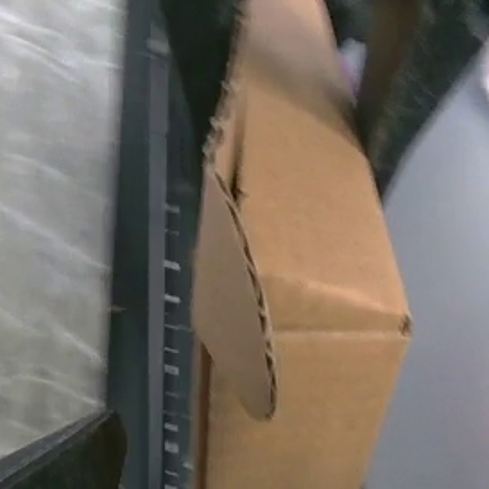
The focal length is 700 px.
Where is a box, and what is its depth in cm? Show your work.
Position in the image: (301, 323)
Endpoints: (197, 337), (403, 351)
Apparent size = sqrt((403 - 197)^2 + (351 - 337)^2) = 206 px
Physical size: about 3.2 cm
Distance = focal length * physical size / apparent size = 700 * 3.2 / 206 = 10.9 cm
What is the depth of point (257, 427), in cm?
11.2
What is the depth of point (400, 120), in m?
0.15
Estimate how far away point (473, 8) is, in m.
0.13
